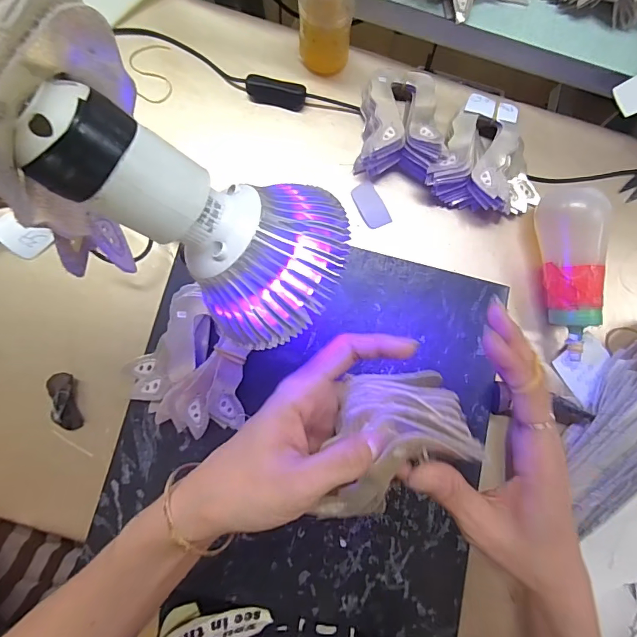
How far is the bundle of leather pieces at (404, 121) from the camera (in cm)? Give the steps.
Edge pixels: (419, 72), (419, 184)
Actual span ≈ 11.1 cm
Apparent span = 184 − 72 = 112 px
Focal length ≈ 410 px
Distance = focal length × actual span / apparent span = 410 × 11.1 / 112 = 40.6 cm
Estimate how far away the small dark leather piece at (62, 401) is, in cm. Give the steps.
Edge pixels: (60, 372), (69, 431)
Actual span ≈ 5.2 cm
Apparent span = √((69 − 60)² + (431 − 372)²) = 60 px
Distance = focal length × actual span / apparent span = 410 × 5.2 / 60 = 35.5 cm
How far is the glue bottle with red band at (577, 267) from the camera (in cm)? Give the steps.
Edge pixels: (581, 185), (570, 349)
Actual span ≈ 15.8 cm
Apparent span = √((581 − 570)² + (349 − 185)²) = 164 px
Distance = focal length × actual span / apparent span = 410 × 15.8 / 164 = 39.5 cm
